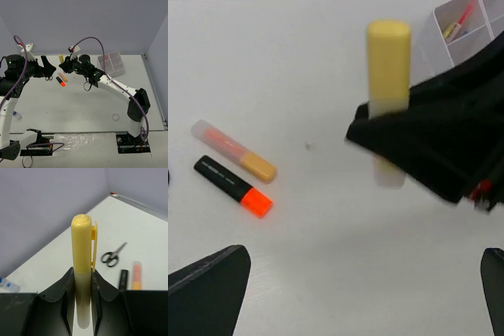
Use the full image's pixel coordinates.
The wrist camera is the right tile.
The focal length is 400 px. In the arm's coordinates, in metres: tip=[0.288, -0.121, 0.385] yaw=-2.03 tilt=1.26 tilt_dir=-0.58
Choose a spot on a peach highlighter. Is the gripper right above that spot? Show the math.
Peach highlighter: pixel (234, 151)
Spot straight below the gripper: (267, 321)
Offset right in the picture ≈ -0.065 m
Offset up in the picture ≈ 0.209 m
Picture right, in the arm's axes = (cos(yaw), sin(yaw)) = (cos(-2.03), sin(-2.03)) = (-0.443, -0.896)
Picture up, in the arm's axes = (-sin(yaw), cos(yaw)) = (0.896, -0.443)
Move = offset right × picture right + offset up × picture up = -0.065 × (-0.443, -0.896) + 0.209 × (0.896, -0.443) = (0.216, -0.034) m
Target = tip + move = (0.288, -0.121) + (0.216, -0.034) = (0.504, -0.155) m
Distance to move = √(0.216² + (-0.034)²) = 0.219 m
Lined up (within 0.02 m)? 0.219 ≥ 0.02, so no
